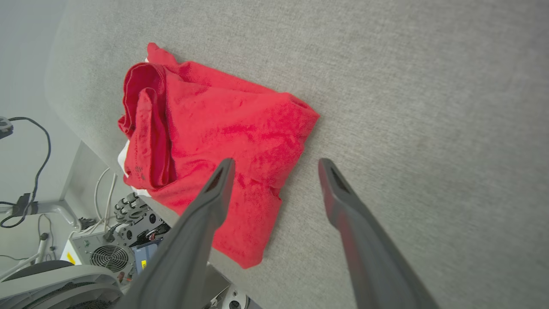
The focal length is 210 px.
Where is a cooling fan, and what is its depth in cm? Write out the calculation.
Pixel: (103, 256)
Edge pixels: (93, 251), (127, 263)
Apparent span = √((127 − 93)² + (263 − 251)²) = 36 px
Actual span ≈ 12.2 cm
Distance = focal length × actual span ÷ apparent span = 210 × 12.2 ÷ 36 = 71.2 cm
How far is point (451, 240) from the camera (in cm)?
13.2
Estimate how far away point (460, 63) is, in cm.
13.5
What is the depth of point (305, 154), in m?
0.17
